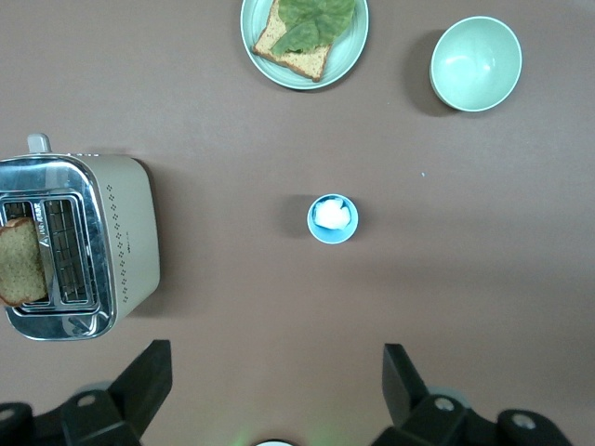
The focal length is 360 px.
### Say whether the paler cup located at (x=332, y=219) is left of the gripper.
no

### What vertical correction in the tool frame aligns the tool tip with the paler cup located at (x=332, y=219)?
up: 37 mm

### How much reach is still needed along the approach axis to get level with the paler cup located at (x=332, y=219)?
421 mm

